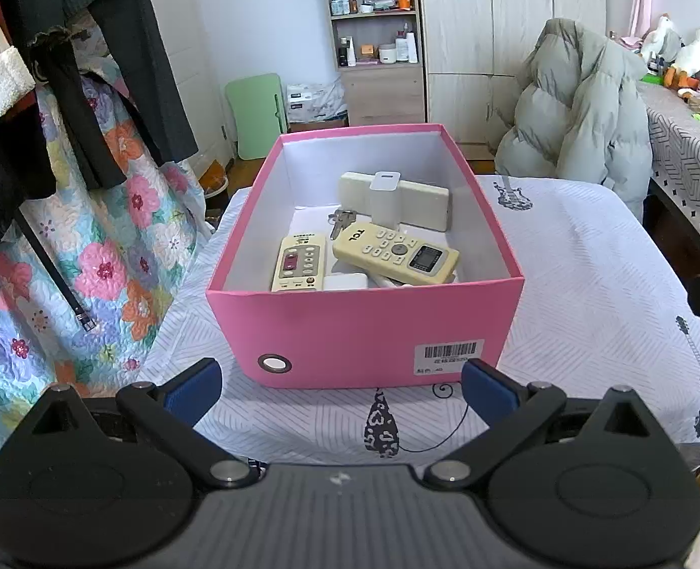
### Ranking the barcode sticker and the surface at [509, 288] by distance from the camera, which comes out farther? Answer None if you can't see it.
barcode sticker

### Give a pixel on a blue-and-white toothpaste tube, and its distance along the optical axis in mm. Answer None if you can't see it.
None

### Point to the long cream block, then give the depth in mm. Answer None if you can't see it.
[425, 206], 425 millimeters

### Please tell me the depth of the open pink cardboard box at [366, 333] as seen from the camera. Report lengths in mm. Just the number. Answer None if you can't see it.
246

